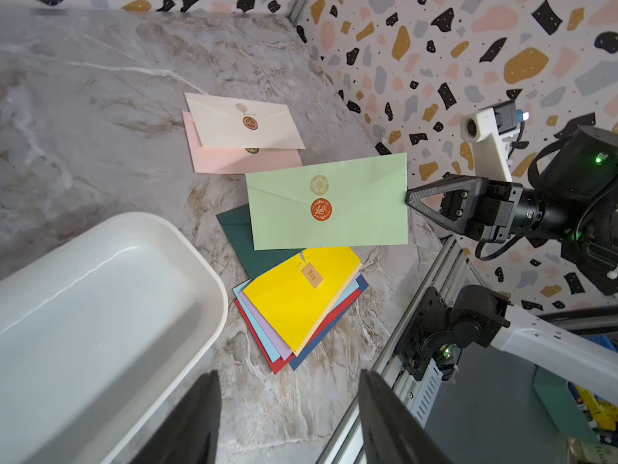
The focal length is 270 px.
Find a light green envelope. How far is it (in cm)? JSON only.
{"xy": [363, 192], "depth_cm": 33.0}
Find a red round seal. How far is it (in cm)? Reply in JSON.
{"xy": [321, 205], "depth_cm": 33.8}
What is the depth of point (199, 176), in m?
0.426
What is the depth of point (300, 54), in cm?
70.3
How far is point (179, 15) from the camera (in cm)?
53.3
